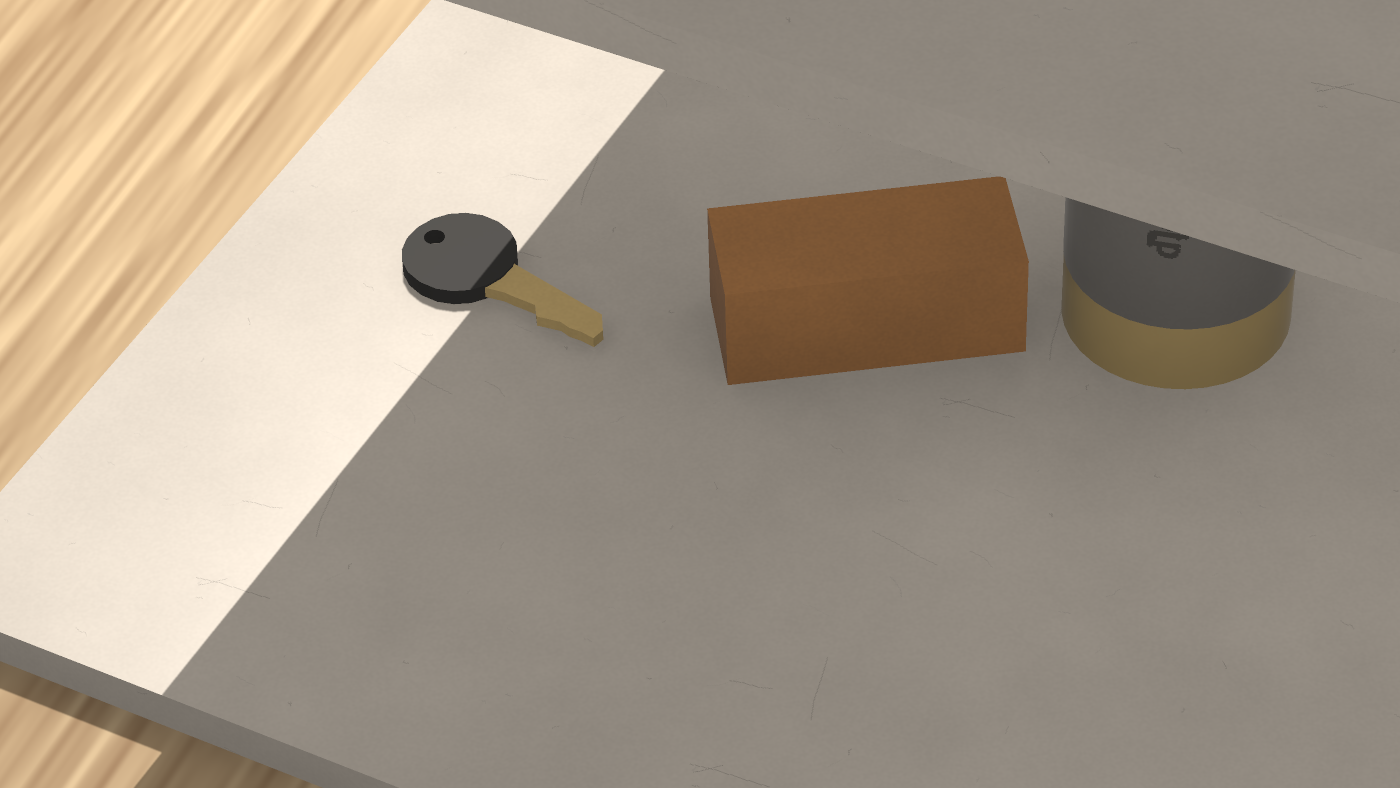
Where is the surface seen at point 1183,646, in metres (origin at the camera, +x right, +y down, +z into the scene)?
(0.083, 0.043, 0.757)

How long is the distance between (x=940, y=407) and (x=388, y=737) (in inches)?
4.84

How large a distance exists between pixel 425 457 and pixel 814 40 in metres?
0.225

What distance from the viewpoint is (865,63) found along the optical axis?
1.915ft

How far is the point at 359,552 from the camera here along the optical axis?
77.8cm

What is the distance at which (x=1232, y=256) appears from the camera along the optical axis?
30.74 inches

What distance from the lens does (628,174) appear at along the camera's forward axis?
2.784 feet

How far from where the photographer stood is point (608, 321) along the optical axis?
0.819 m

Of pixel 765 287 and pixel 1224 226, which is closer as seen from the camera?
pixel 1224 226

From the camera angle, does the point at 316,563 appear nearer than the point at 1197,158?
No

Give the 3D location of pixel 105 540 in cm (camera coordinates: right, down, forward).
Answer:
(-10.5, 2.6, 78.2)

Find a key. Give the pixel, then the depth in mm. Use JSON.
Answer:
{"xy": [488, 271], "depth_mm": 825}

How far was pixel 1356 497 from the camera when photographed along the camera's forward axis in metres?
0.781

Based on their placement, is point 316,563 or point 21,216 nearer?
point 316,563

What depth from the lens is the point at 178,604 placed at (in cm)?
77.1

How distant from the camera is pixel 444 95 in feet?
2.843

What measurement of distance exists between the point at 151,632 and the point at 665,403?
0.104 metres

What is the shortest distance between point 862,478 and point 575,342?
0.063m
